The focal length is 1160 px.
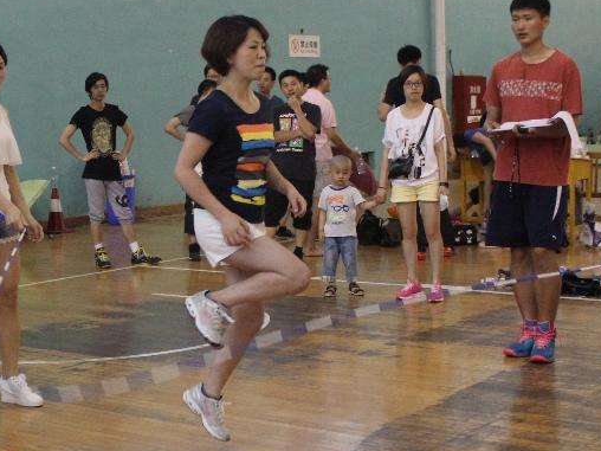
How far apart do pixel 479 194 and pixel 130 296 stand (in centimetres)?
501

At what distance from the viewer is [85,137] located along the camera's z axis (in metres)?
11.2

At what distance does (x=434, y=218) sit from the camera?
8445 millimetres

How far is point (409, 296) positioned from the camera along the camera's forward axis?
8.56 m

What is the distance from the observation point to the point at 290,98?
9.80 metres

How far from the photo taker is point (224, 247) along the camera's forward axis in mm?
4842

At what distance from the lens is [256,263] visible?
15.9 feet

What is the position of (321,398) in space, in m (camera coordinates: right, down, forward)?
(0.10, 0.87, 5.81)

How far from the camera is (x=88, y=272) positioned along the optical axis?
421 inches

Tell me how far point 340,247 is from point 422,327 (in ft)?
4.84

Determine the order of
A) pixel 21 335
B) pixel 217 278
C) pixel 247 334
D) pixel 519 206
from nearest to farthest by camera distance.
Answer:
pixel 247 334 → pixel 519 206 → pixel 21 335 → pixel 217 278

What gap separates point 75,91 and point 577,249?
6.91 metres

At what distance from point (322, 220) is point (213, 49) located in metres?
7.05

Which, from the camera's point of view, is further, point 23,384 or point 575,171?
point 575,171

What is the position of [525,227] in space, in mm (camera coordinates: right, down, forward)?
(1230, 16, 6501)

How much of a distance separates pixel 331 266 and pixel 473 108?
11.9 meters

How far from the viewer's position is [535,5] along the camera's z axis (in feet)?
20.9

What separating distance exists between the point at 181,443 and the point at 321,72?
18.9 ft

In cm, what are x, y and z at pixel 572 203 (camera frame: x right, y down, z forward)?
(264, -21, 1161)

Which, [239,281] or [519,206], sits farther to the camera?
[519,206]

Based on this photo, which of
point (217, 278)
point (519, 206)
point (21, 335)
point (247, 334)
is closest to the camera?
point (247, 334)

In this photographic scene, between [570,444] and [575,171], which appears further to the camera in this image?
[575,171]

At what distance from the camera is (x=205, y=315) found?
16.1ft
